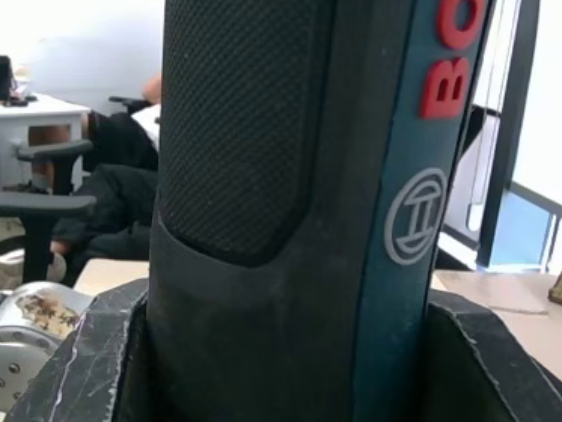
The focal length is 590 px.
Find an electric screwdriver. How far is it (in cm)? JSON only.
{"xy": [330, 5], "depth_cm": 5.6}
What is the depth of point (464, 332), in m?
0.07
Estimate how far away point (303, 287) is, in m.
0.06
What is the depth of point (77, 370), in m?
0.07
